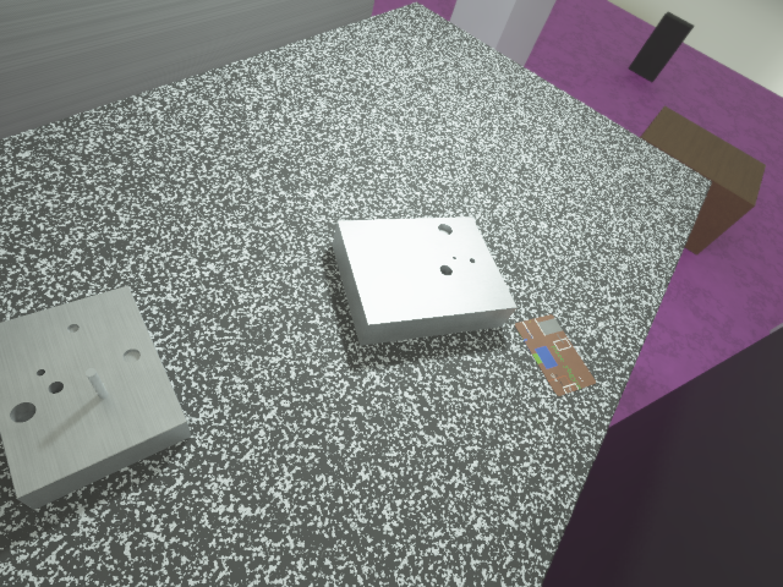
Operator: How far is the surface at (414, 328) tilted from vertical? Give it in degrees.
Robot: 0°
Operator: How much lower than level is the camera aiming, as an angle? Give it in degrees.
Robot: 51°
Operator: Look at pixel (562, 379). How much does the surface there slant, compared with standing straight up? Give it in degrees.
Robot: 90°
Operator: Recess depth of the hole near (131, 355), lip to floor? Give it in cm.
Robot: 0.4cm
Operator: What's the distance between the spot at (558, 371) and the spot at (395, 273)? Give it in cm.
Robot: 19.4cm
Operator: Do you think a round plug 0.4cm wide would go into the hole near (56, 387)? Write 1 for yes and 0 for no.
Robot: 1
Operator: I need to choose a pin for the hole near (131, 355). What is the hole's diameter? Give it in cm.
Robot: 1.2cm
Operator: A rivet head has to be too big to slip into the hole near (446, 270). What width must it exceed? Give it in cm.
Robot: 1.4cm
